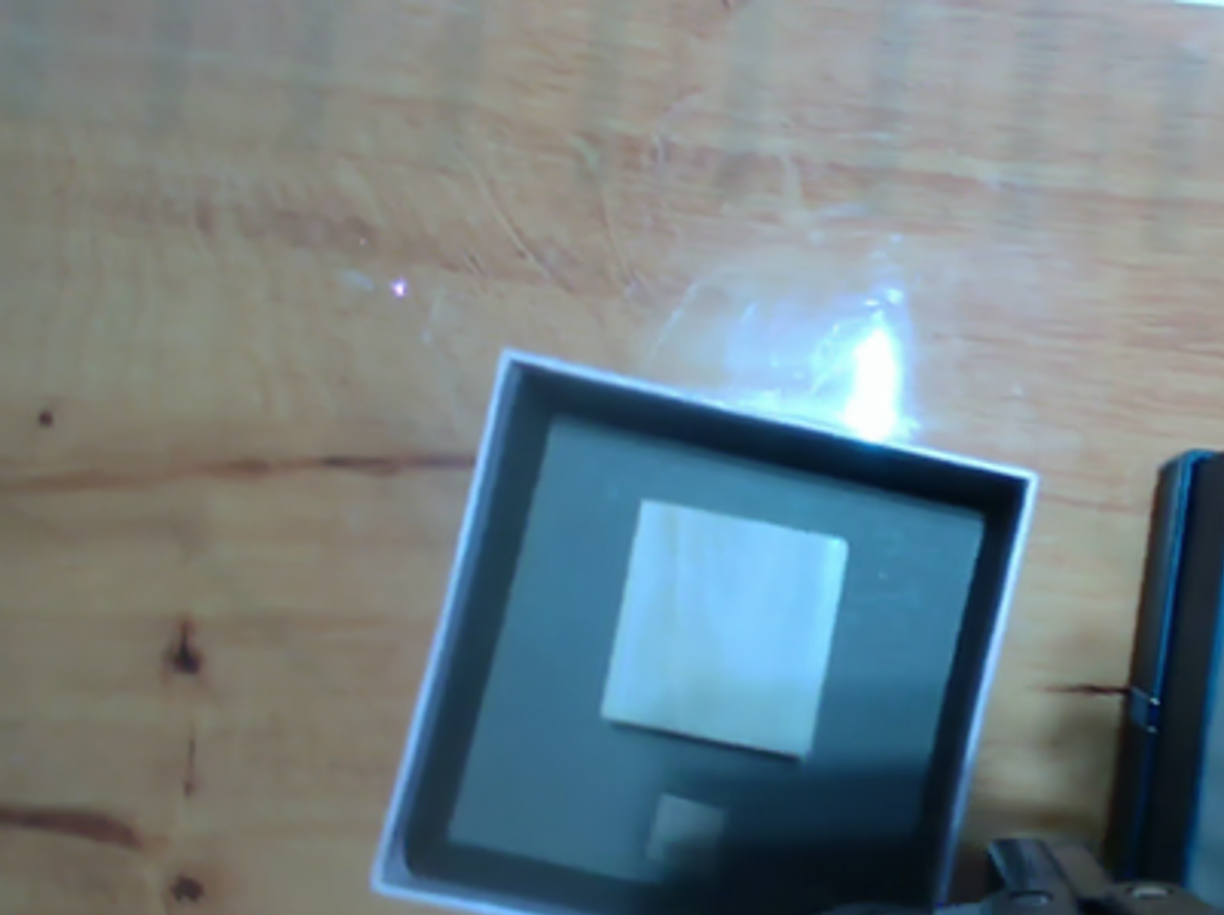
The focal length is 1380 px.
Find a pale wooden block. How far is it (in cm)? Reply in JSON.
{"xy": [734, 577], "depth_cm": 37.1}
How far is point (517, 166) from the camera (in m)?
0.44
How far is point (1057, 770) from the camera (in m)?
0.44
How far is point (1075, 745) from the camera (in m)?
0.44
